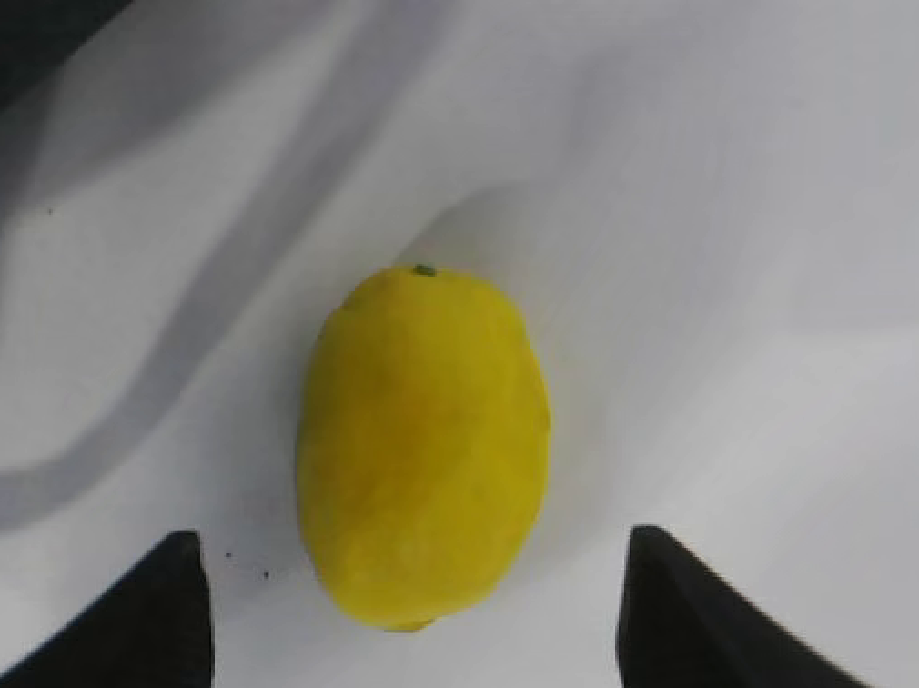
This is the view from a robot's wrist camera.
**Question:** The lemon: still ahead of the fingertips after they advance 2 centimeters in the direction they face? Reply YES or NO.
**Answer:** YES

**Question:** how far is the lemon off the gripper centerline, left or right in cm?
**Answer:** right: 0.3

